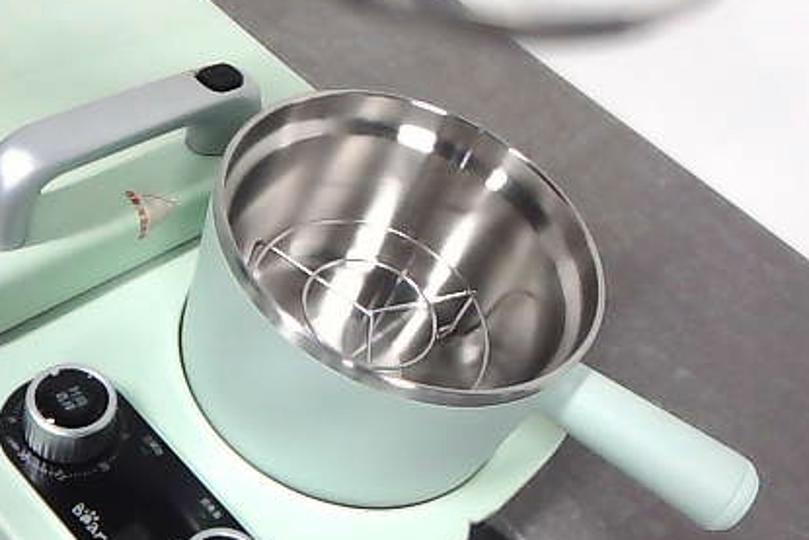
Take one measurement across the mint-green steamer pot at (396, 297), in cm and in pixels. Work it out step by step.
True size: about 14.4 cm
Edges: (465, 479), (487, 133)
Size in the image = sqrt((487 - 465)^2 + (479 - 133)^2) = 347 px
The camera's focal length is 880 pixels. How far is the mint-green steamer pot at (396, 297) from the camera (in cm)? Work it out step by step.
Depth = focal length * true size / size in the image = 880 * 14.4 / 347 = 36.5 cm
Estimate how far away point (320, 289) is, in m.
0.382
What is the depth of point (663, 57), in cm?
66.1
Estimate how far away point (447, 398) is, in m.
0.293
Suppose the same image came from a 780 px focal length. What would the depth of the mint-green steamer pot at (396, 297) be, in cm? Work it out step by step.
Depth = focal length * true size / size in the image = 780 * 14.4 / 347 = 32.4 cm
